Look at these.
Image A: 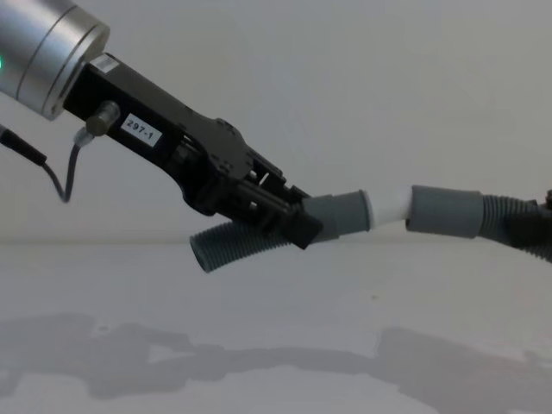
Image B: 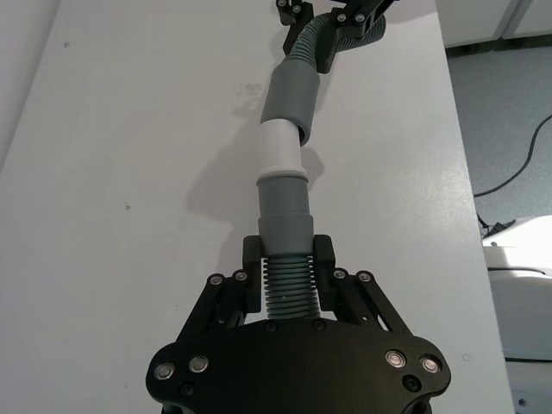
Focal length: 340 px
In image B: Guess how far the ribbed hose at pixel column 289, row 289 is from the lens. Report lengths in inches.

about 6.3 inches

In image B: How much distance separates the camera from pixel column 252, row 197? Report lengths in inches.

about 12.0 inches

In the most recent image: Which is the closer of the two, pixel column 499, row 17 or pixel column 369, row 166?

pixel column 369, row 166

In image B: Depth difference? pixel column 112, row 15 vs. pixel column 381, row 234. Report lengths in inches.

about 5.1 inches

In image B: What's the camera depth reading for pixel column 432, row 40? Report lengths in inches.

about 13.5 inches

